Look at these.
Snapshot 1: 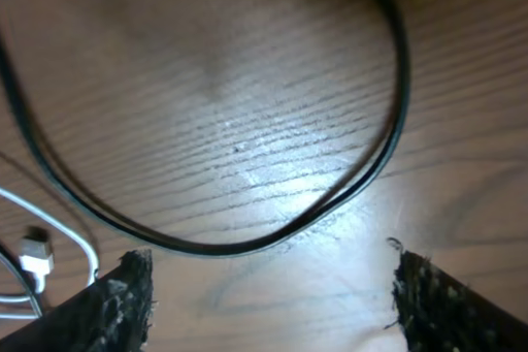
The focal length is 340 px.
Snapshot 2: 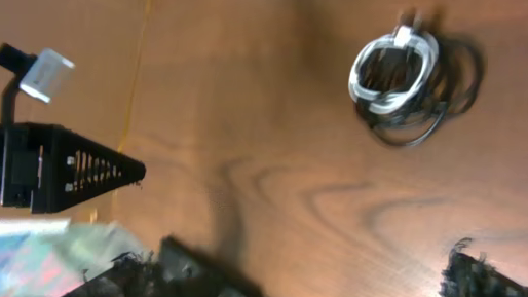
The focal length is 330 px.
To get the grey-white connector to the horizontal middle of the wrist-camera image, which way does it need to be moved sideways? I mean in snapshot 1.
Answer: Right.
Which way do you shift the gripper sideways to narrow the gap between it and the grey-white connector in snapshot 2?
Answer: Left.
